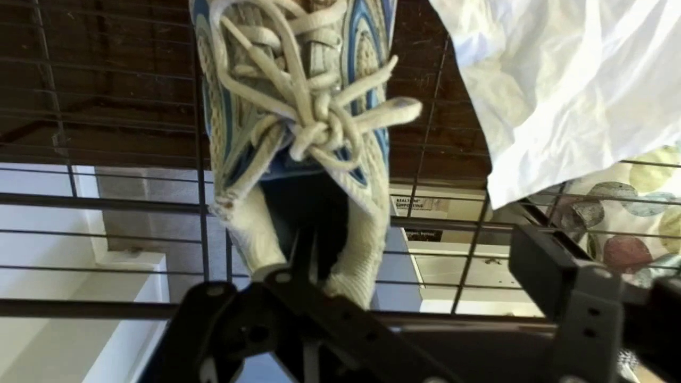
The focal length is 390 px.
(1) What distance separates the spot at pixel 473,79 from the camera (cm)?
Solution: Roughly 24.4 cm.
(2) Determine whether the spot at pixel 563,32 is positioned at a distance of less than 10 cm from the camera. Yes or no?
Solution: No
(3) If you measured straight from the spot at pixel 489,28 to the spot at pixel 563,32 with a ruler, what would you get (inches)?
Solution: It's about 1.7 in.
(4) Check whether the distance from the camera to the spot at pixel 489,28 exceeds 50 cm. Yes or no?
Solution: No
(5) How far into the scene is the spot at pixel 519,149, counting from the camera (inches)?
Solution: Approximately 10.2 in.
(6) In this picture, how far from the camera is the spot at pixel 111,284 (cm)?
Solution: The camera is 138.8 cm from the spot at pixel 111,284.
